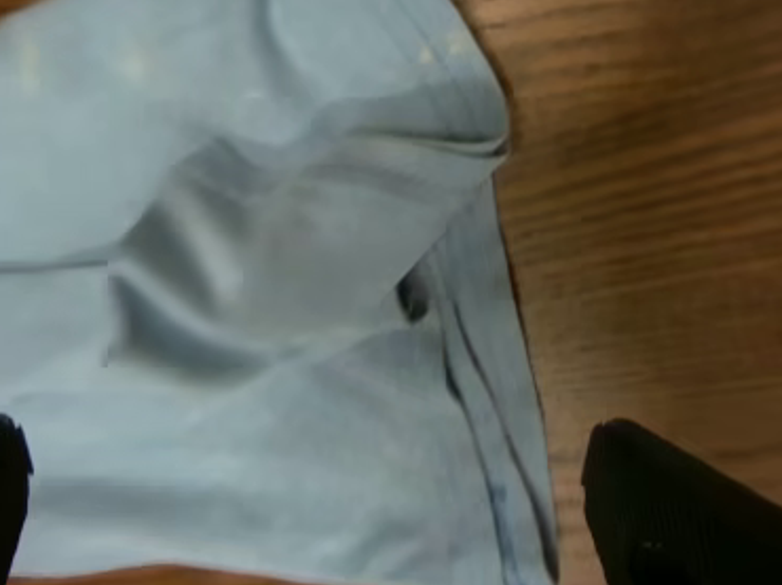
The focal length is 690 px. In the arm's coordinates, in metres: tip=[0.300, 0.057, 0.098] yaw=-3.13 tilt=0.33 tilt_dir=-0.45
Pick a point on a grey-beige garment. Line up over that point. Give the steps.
Grey-beige garment: pixel (115, 220)
Spot straight below the gripper: (415, 235)
Error right in the image ≈ -0.094 m
Error up in the image ≈ -0.006 m (as if seen from straight overhead; perspective puts the point's pixel above the landing spot)
Image right, in the arm's axes = (cos(yaw), sin(yaw)) = (cos(-3.13), sin(-3.13)) = (-1.000, -0.012)
Image up, in the arm's axes = (-sin(yaw), cos(yaw)) = (0.012, -1.000)
Move = error right × image right + error up × image up = -0.094 × (-1.000, -0.012) + (-0.006) × (0.012, -1.000) = (0.094, 0.007) m
Target = tip + move = (0.300, 0.057) + (0.094, 0.007) = (0.394, 0.064) m
Distance to move = √(0.094² + 0.007²) = 0.094 m
Lined up to begin with (within 0.02 m)? 0.094 ≥ 0.02, so no
